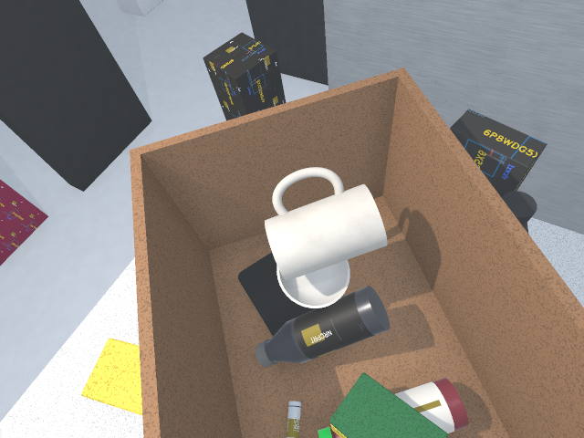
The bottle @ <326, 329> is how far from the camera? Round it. approximately 16 inches
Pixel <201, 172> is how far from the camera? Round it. approximately 17 inches
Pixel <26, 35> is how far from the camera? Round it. approximately 58 inches
